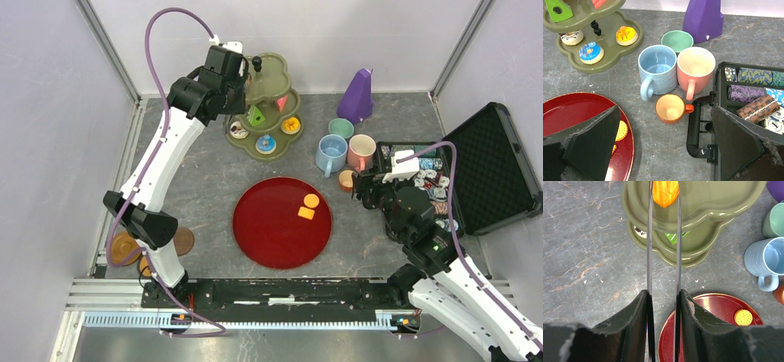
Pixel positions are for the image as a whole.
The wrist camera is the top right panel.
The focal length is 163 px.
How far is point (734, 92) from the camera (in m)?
0.347
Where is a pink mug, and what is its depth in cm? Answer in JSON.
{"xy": [695, 67], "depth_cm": 37.5}
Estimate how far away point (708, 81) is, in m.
0.362
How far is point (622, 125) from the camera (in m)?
0.373
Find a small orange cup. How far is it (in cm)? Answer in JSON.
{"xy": [671, 108], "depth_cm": 35.0}
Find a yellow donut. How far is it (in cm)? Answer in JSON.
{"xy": [626, 34], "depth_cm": 49.8}
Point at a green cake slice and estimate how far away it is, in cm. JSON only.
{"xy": [558, 9], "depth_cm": 36.8}
